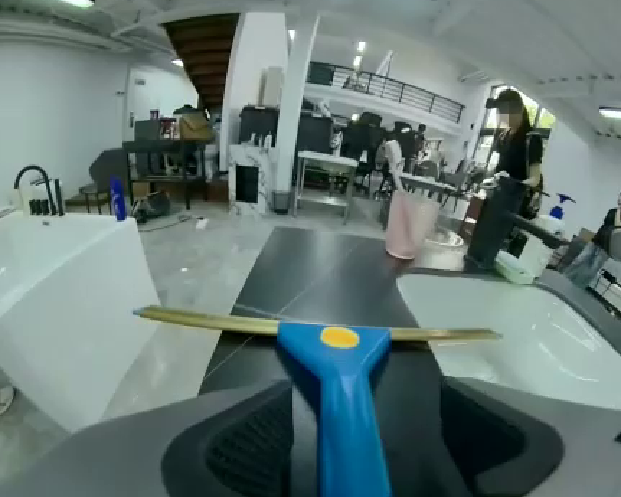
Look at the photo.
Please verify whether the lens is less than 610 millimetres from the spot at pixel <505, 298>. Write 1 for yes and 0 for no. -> 1
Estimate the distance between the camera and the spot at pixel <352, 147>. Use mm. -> 3073
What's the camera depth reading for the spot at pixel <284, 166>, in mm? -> 3048
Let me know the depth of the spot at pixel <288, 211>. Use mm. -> 3244
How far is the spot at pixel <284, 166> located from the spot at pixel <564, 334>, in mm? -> 3224
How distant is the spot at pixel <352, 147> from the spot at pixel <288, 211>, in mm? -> 1299
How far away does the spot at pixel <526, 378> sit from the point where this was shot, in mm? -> 141
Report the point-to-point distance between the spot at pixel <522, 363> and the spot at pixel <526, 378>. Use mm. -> 22
